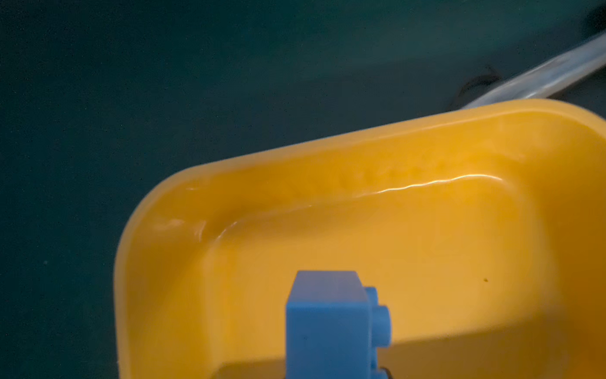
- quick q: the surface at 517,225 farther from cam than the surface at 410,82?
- No
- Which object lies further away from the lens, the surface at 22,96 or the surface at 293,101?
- The surface at 22,96
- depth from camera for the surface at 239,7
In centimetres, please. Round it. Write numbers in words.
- Twenty-four centimetres
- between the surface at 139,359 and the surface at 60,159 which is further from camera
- The surface at 60,159
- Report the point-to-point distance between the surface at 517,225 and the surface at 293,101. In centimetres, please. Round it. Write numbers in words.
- Seventeen centimetres
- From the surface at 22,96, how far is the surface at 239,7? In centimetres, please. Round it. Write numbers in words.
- Nineteen centimetres
